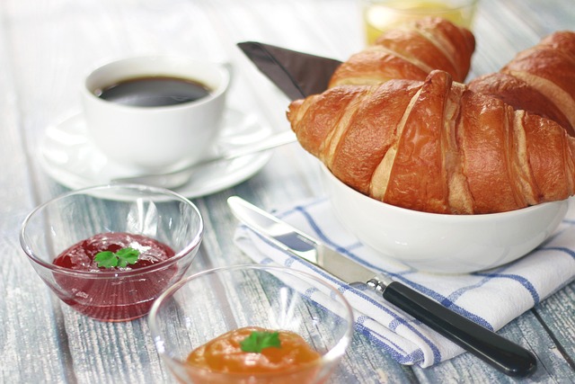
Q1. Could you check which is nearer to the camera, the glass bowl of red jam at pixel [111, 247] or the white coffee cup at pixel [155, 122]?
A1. the glass bowl of red jam

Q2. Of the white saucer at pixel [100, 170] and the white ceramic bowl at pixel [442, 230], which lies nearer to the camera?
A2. the white ceramic bowl

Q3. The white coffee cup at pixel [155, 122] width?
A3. approx. 0.088 m

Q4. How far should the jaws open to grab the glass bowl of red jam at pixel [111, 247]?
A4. approx. 0.096 m

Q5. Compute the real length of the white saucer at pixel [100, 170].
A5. approx. 0.151 m

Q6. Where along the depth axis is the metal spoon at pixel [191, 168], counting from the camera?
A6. approx. 0.783 m

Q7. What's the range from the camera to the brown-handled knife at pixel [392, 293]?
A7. approx. 0.640 m

